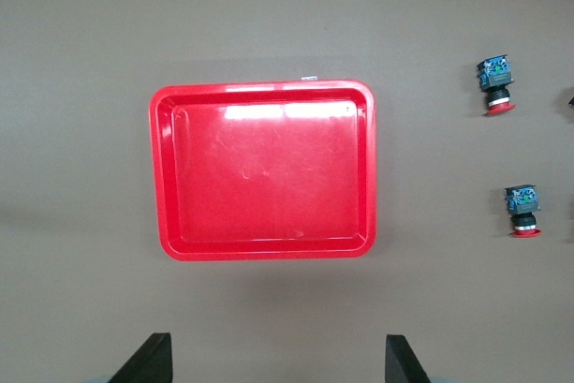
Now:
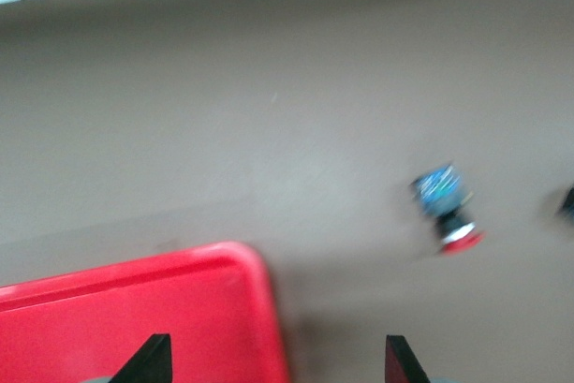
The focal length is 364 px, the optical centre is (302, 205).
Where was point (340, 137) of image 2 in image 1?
[438, 24]
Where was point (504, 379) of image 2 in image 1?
[505, 200]
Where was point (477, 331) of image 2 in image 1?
[496, 168]
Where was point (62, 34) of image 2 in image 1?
out of view
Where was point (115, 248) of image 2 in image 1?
[278, 75]
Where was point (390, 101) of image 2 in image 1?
[478, 4]
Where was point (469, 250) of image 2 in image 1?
[504, 116]
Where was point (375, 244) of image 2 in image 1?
[445, 101]
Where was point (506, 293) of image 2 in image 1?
[520, 148]
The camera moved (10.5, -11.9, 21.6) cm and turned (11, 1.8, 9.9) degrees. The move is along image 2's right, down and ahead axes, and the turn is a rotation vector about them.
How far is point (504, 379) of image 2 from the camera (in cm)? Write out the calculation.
Same point in image 1: (505, 200)
Lens distortion: small
With the camera's turn undone = (505, 200) rotated by (-11, -1.8, -9.9) degrees = (494, 236)
Disparity in y = 236 - 379 = -143 px
Pixels from centre = 236 - 205 = 31 px
Depth = (focal length * move down - pixels from centre * move ahead) / disparity = (364 * (-11.9) - 31 * 21.6) / (-143) = (-4331.6 - 669.6) / (-143) = -5001.2 / (-143) = 35.0 cm
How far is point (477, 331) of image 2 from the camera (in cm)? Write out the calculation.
Same point in image 1: (496, 168)
Lens distortion: small
With the camera's turn undone = (496, 168) rotated by (-11, -1.8, -9.9) degrees = (477, 207)
Disparity in y = 207 - 331 = -124 px
Pixels from centre = 207 - 205 = 2 px
Depth = (focal length * move down - pixels from centre * move ahead) / disparity = (364 * (-11.9) - 2 * 21.6) / (-124) = (-4331.6 - 43.2) / (-124) = -4374.8 / (-124) = 35.3 cm
